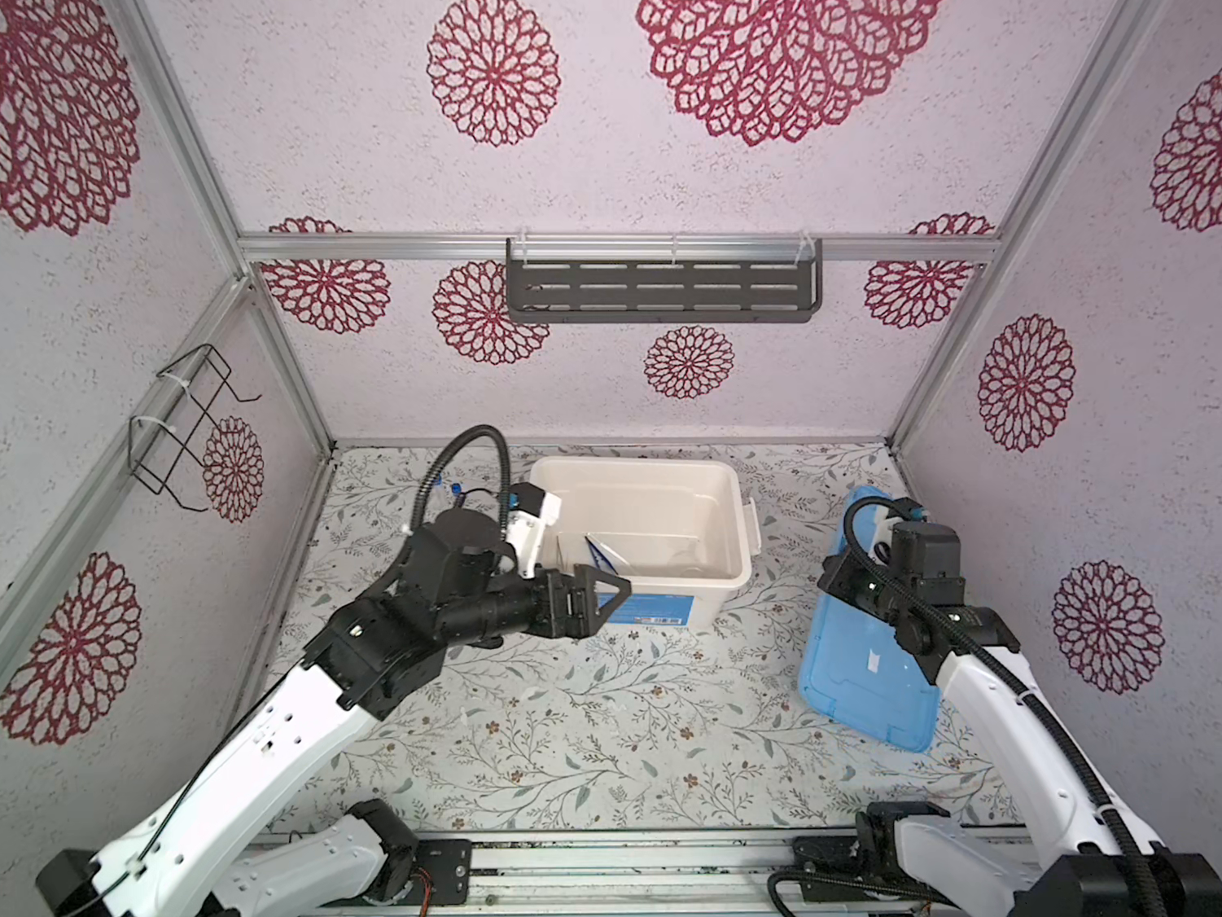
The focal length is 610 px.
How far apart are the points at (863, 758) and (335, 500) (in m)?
0.99
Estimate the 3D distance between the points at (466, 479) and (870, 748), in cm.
81.4
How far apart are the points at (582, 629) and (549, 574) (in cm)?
5.9
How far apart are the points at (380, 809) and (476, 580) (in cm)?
36.7
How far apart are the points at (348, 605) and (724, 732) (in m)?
0.60
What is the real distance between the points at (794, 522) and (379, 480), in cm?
79.3
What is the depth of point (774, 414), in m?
1.25
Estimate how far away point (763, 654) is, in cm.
95.0
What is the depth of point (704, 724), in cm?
87.8
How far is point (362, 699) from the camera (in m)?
0.44
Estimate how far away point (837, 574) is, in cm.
73.4
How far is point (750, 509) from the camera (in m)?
0.92
